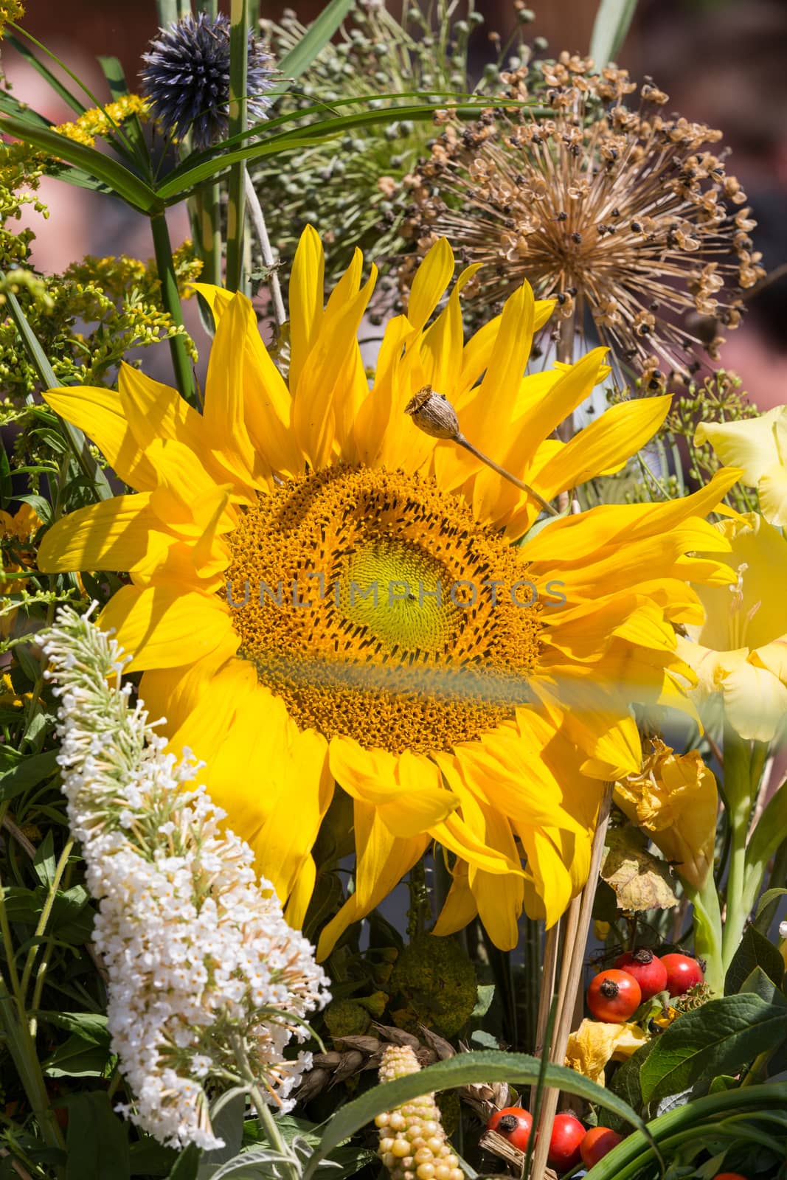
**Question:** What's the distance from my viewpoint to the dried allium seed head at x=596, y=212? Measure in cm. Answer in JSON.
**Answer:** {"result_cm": 61.3}

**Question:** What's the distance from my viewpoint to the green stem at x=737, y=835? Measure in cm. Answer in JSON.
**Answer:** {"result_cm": 53.7}

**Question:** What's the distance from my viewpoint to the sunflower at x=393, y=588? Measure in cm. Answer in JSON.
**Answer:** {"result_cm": 50.0}

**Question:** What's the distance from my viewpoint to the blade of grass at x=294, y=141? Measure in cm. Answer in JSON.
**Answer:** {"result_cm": 47.8}

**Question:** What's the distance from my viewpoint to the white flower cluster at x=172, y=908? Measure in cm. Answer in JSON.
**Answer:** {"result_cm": 38.6}

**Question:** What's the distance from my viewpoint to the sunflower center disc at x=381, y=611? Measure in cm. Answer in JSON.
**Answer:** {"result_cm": 49.5}

